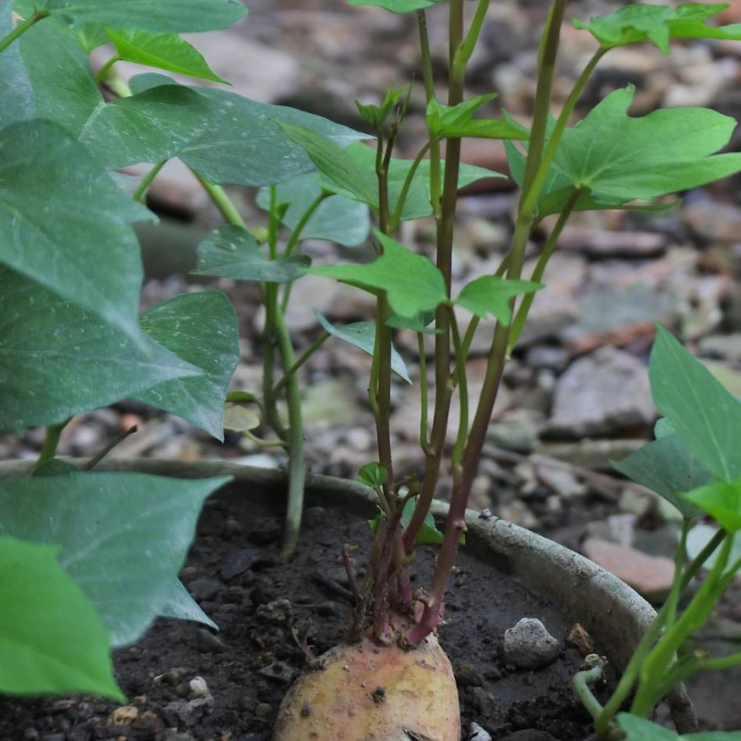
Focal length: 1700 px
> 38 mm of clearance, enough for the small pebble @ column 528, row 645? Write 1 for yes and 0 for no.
1
